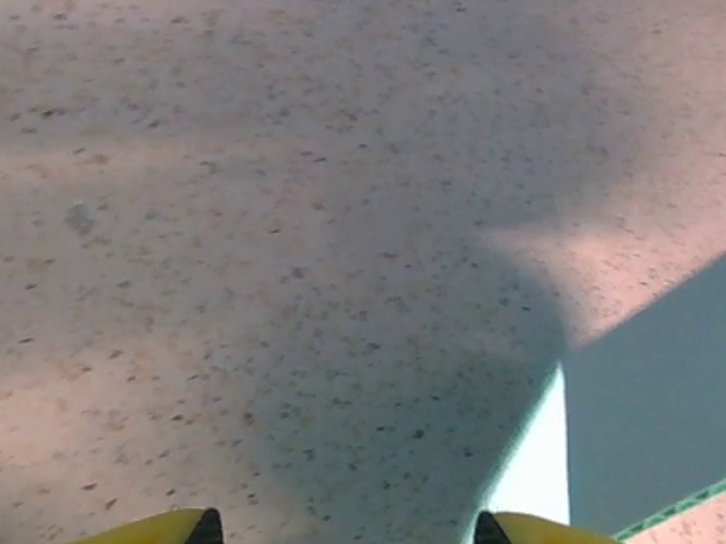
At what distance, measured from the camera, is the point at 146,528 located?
3.17 inches

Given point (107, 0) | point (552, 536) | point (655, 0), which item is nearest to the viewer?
point (552, 536)

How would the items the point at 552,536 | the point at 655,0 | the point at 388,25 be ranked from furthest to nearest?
the point at 655,0 → the point at 388,25 → the point at 552,536

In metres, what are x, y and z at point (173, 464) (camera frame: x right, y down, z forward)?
(-0.056, 0.057, 0.201)

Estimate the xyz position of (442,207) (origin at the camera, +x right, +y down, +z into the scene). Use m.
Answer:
(0.032, -0.026, 0.280)

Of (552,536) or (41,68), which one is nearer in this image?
(552,536)

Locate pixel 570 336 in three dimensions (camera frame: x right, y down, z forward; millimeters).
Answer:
(92, 29, 309)

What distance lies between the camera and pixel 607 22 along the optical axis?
1.221 feet

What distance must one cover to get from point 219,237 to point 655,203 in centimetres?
24.5

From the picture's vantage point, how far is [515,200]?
30.6 cm

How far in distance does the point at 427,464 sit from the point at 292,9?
17.5 centimetres

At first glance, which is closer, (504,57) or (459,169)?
(459,169)

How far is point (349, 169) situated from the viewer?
0.26 metres

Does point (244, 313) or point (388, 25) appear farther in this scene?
point (388, 25)

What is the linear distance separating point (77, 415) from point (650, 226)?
0.29 meters

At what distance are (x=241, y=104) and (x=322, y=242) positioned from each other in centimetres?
5.5

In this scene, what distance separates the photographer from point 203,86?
0.757ft

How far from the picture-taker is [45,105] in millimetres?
200

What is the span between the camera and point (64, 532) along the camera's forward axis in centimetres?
18.1

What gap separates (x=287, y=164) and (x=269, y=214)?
2.0 cm

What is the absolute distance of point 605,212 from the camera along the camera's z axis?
340 mm

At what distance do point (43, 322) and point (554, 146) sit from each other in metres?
0.24

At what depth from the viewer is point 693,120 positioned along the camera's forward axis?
402mm
